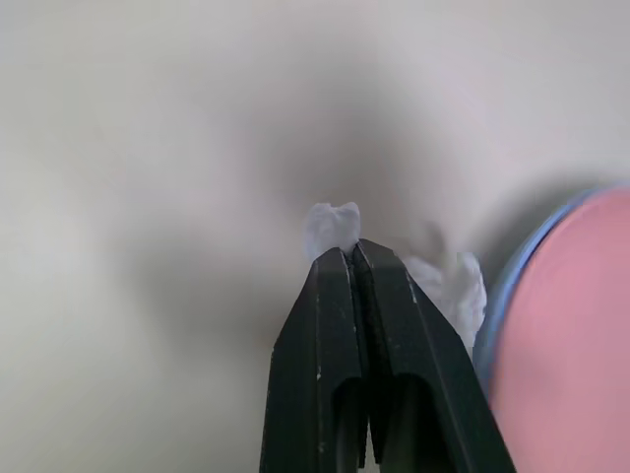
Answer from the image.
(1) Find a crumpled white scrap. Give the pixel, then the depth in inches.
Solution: column 333, row 225, 4.2 inches
